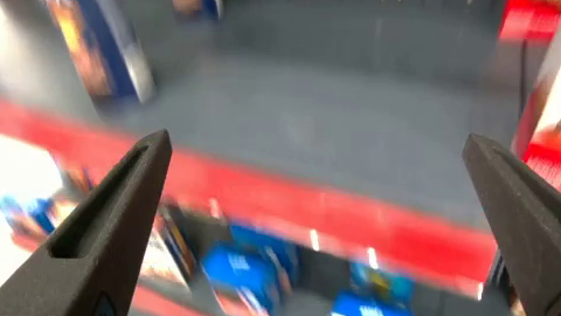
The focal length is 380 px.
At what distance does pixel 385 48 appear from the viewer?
0.401 m

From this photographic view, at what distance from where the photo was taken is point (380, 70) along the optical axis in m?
0.374

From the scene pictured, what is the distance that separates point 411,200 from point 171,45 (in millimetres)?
347

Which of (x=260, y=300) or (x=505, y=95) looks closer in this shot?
(x=505, y=95)

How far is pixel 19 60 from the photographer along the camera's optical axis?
18.84 inches

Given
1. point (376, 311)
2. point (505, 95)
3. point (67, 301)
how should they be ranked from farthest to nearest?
point (376, 311) > point (505, 95) > point (67, 301)

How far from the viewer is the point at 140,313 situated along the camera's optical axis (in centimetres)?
75.5

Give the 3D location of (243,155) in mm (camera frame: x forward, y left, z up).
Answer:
(318, 30, 2)

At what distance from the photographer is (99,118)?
1.235 feet

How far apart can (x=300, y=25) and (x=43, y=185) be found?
2.308 feet

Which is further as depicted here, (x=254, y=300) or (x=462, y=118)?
(x=254, y=300)

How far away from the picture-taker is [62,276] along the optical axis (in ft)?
0.238

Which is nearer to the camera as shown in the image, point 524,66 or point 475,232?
point 475,232

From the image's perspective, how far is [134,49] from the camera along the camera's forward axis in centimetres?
35.9

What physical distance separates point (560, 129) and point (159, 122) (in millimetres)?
313

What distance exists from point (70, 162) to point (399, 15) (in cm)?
40.0

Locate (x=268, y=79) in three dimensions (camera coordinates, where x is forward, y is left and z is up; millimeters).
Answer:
(391, 12, 81)

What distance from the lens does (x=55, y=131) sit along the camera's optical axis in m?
0.387

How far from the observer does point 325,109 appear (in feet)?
1.127

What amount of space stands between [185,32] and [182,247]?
38.0 centimetres

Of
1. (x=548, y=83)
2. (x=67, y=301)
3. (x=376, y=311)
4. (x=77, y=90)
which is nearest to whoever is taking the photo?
(x=67, y=301)

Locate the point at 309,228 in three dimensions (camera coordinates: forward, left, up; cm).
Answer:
(29.8, -2.3, -5.5)

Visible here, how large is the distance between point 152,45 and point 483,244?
1.382 ft
